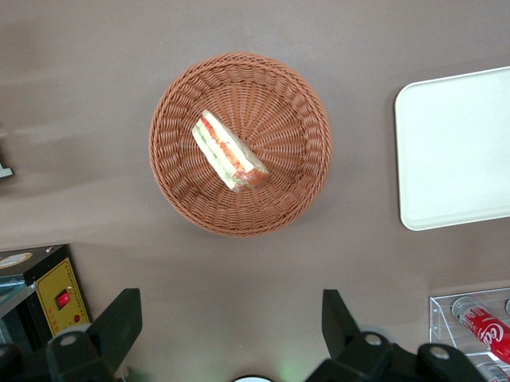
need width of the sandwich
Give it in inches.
Roughly 2.3 inches.
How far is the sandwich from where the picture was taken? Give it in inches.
Somewhere near 17.7 inches.
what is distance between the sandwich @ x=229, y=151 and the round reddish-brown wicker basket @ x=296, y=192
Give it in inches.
Looks like 5.9 inches.
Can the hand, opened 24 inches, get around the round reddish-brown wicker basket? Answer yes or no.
yes
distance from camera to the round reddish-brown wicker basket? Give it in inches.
It's 21.1 inches away.
